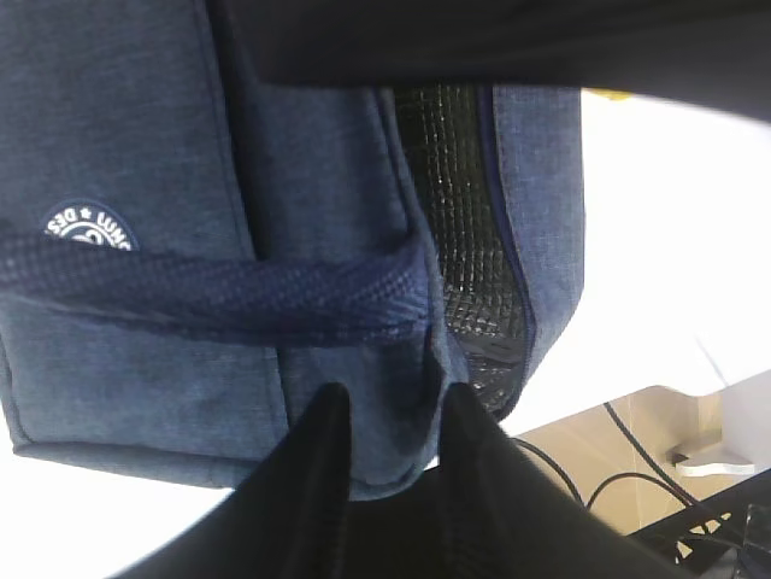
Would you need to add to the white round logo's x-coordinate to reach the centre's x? Yes
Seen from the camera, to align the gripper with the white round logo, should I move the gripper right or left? Left
